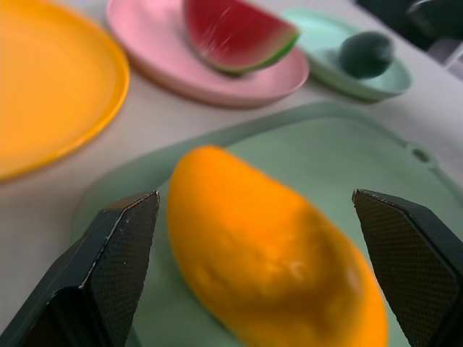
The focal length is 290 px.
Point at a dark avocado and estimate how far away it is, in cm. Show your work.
Position in the image: (367, 55)
Edges: (338, 55), (393, 55)
Span in the image = 393 - 338 = 55 px
True span ~ 6.3 cm
Depth = focal length * true span / span in the image = 290 * 6.3 / 55 = 33.2 cm
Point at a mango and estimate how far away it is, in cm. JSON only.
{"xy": [268, 252], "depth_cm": 9.5}
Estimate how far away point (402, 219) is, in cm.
7.5
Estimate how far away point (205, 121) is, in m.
0.22
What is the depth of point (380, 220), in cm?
8.6
